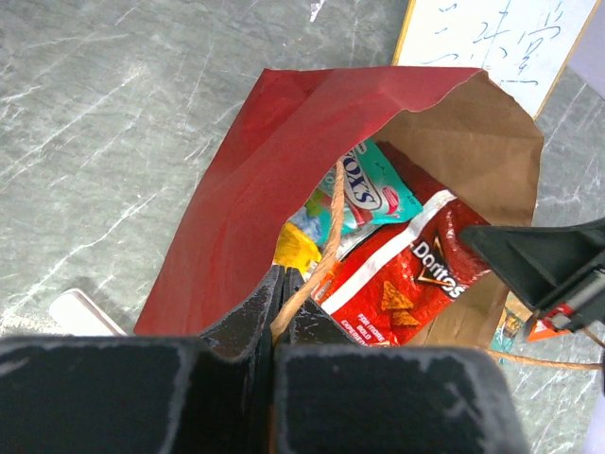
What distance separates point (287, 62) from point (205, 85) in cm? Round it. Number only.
11
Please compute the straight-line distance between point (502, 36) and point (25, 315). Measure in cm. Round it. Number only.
64
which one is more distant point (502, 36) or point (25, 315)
point (502, 36)
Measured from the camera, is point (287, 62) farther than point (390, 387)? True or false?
True.
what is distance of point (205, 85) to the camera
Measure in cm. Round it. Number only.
42
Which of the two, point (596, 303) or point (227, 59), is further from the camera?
point (227, 59)
